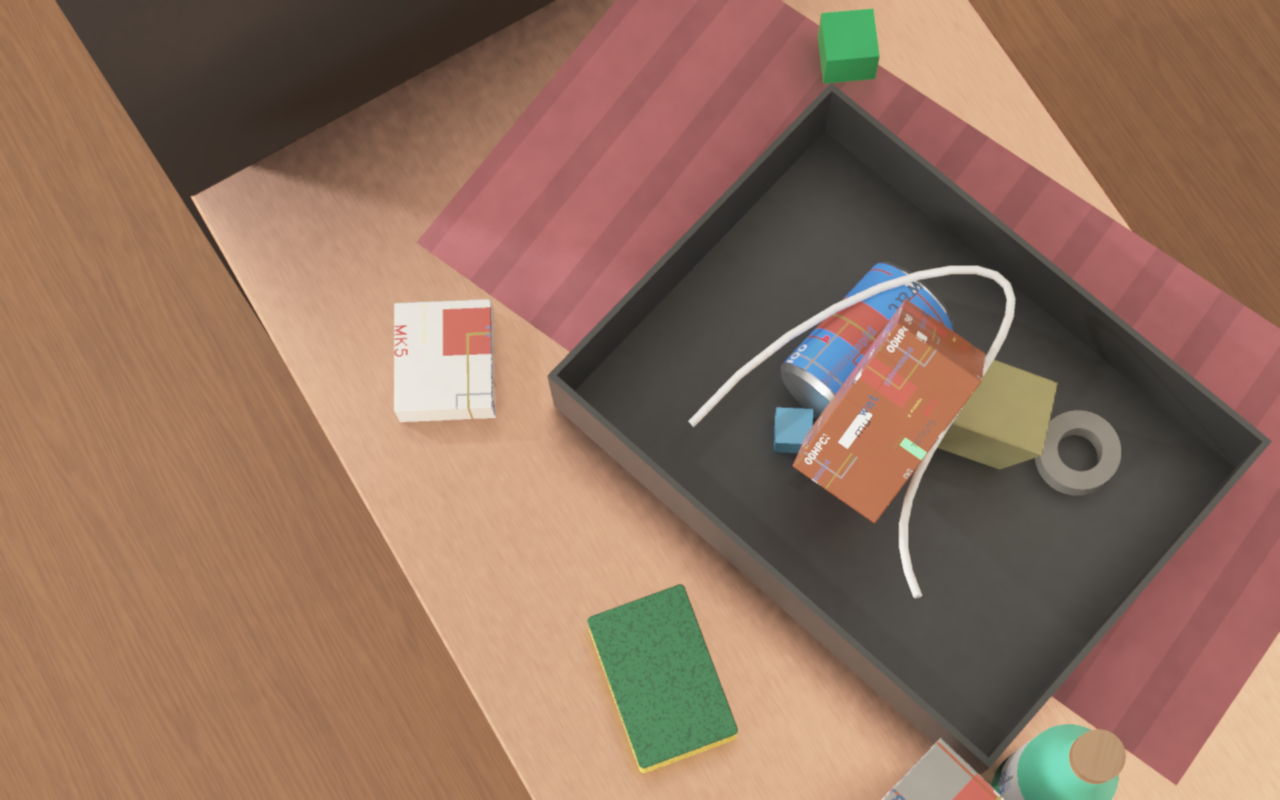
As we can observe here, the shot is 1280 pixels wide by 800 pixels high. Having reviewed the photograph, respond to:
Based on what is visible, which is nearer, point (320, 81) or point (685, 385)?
point (685, 385)

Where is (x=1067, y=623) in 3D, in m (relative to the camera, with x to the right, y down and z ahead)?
(0.301, 0.157, 1.433)

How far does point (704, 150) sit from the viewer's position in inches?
60.75

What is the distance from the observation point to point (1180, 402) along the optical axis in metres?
1.44

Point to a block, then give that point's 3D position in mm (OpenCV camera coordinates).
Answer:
(791, 428), at (108, 20, 1450)

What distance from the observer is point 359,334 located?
1.51 metres

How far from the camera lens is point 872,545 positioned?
1452mm

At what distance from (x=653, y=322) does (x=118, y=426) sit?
2.893 ft

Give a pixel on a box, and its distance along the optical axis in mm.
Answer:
(444, 360), 1471 mm

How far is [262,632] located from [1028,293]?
96.6cm

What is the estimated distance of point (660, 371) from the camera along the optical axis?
1492 mm

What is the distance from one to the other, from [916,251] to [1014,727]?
368 mm

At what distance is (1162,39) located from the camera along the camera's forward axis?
2.27m

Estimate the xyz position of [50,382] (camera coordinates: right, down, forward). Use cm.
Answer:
(-63.4, -1.9, 218.8)

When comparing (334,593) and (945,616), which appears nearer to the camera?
(945,616)

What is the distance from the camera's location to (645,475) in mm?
1435

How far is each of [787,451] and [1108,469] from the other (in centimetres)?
22.8

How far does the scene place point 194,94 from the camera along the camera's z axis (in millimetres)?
1548
